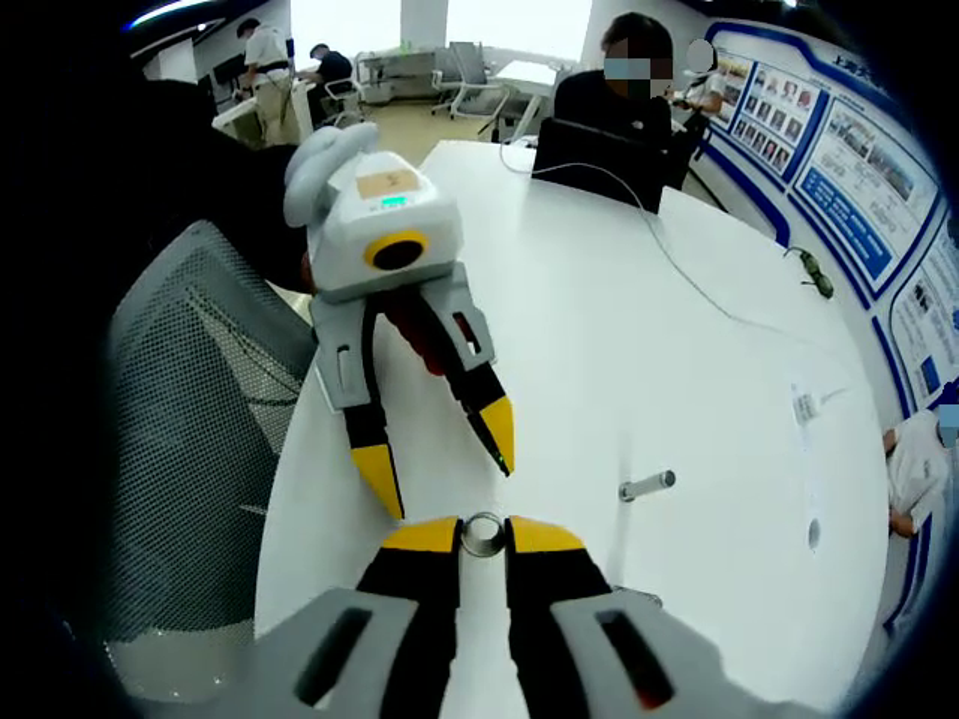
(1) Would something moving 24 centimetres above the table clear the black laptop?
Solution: Yes
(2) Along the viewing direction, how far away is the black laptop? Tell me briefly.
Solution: About 37.8 centimetres from the camera.
